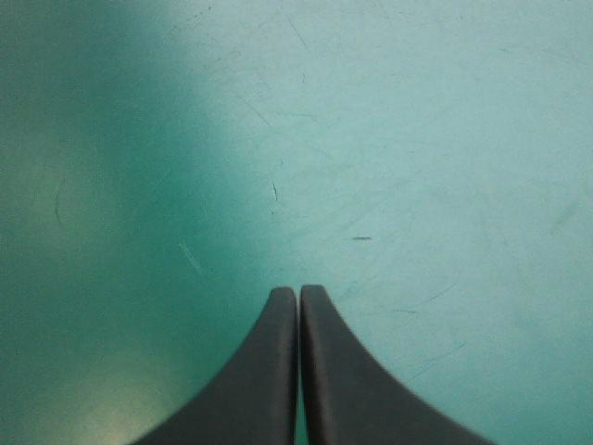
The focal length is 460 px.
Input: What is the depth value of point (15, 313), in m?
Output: The camera sees point (15, 313) at a depth of 0.228 m.
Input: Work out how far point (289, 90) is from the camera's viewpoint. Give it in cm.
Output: The camera is separated from point (289, 90) by 25.9 cm.
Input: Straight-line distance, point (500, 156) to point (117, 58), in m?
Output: Straight-line distance, point (500, 156) to point (117, 58): 0.222 m.
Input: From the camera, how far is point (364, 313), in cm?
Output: The camera is separated from point (364, 313) by 21.8 cm.
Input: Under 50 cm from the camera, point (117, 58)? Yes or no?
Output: yes
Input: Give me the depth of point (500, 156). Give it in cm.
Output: Point (500, 156) lies at roughly 23.8 cm from the camera.
